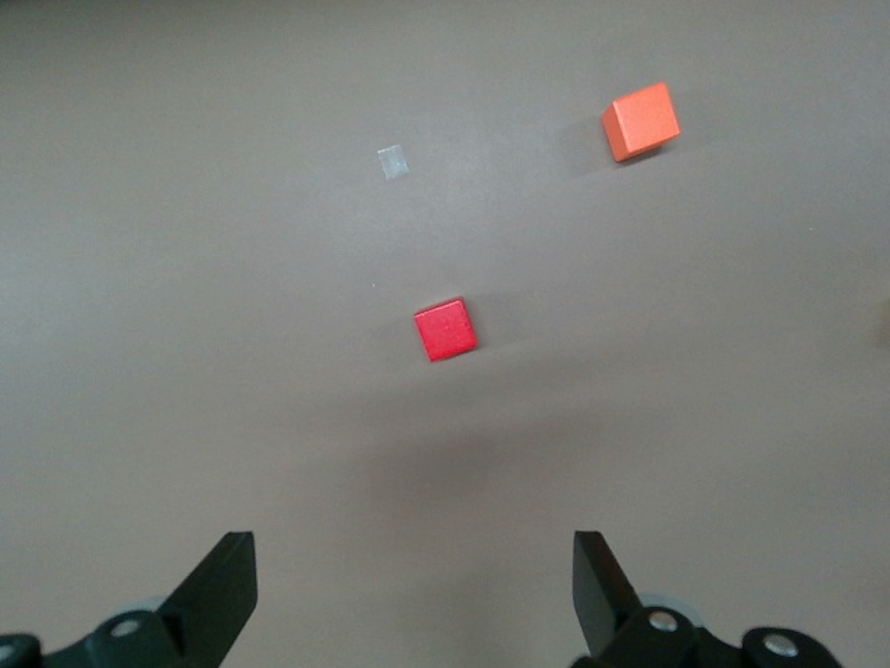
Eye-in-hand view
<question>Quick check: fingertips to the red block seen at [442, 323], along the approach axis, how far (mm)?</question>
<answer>Approx. 365 mm</answer>
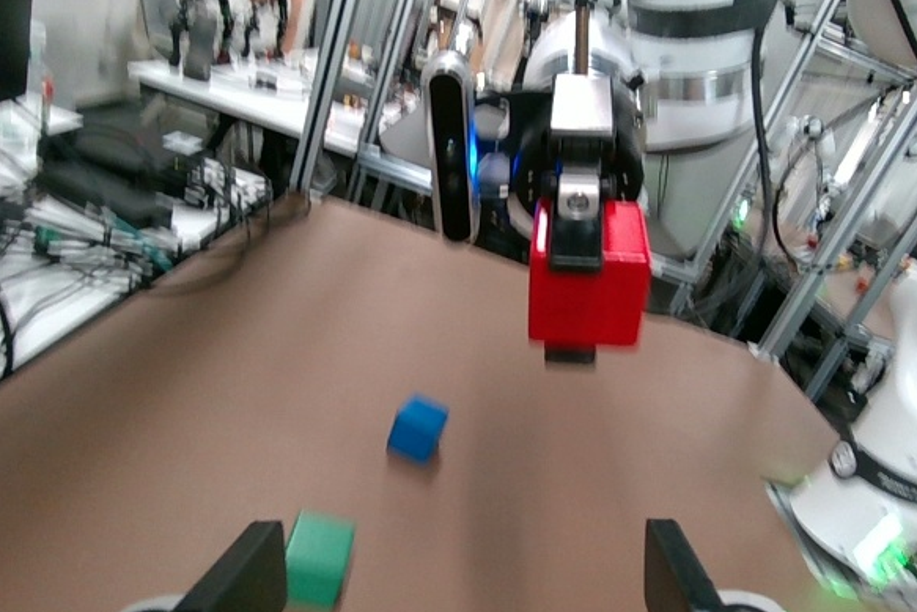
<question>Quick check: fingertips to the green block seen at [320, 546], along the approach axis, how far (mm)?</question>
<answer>Approx. 311 mm</answer>
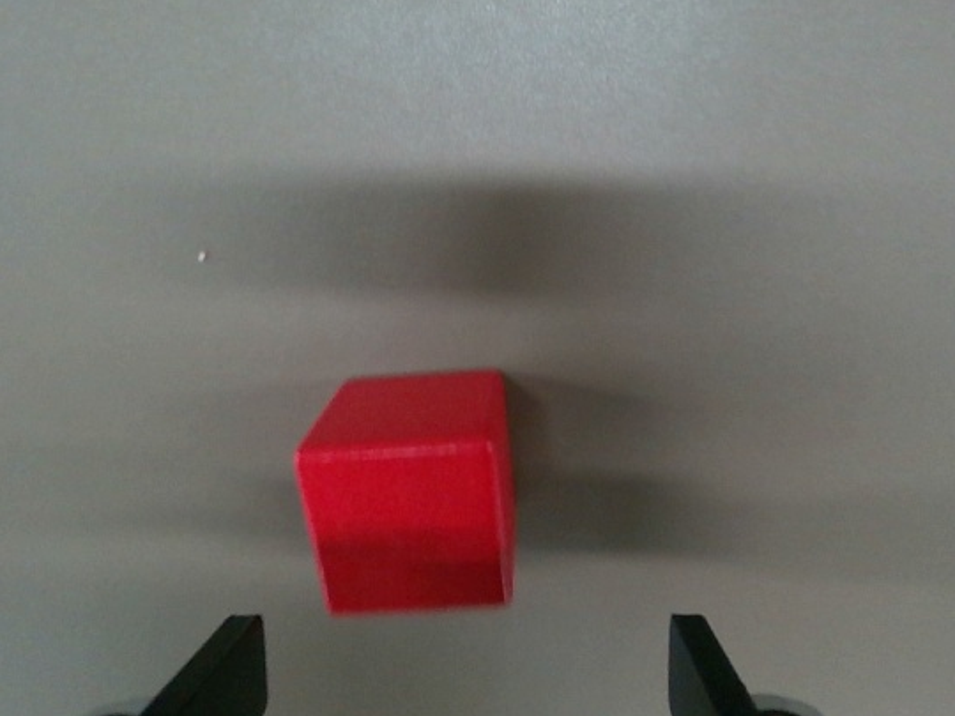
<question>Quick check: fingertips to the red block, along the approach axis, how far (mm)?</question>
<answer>Approx. 6 mm</answer>
